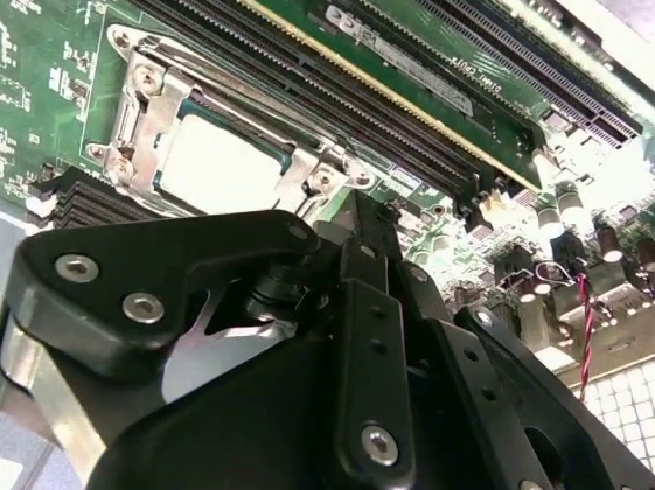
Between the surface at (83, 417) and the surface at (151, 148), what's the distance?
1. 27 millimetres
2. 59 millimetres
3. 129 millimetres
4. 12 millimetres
3. 129 millimetres

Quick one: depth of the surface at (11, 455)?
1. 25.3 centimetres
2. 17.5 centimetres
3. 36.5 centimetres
2. 17.5 centimetres

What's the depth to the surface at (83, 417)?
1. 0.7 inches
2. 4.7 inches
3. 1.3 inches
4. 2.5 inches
4. 2.5 inches

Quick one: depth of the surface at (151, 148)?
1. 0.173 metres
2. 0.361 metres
1. 0.173 metres

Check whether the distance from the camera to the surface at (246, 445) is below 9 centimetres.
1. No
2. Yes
2. Yes

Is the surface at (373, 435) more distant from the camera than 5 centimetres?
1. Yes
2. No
1. Yes

